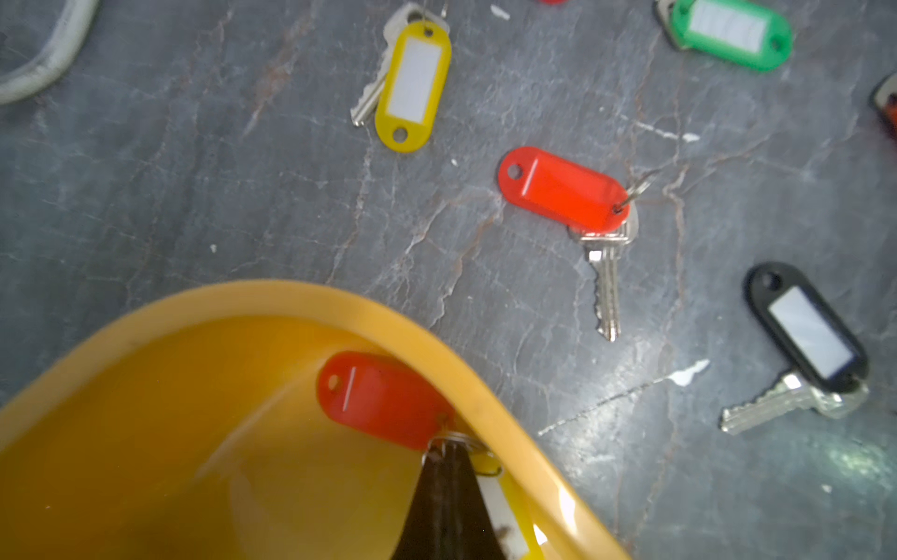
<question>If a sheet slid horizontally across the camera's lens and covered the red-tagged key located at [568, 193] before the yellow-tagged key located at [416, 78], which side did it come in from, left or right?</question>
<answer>right</answer>
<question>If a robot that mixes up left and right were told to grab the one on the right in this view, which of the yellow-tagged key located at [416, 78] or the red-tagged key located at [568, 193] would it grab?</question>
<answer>the yellow-tagged key</answer>
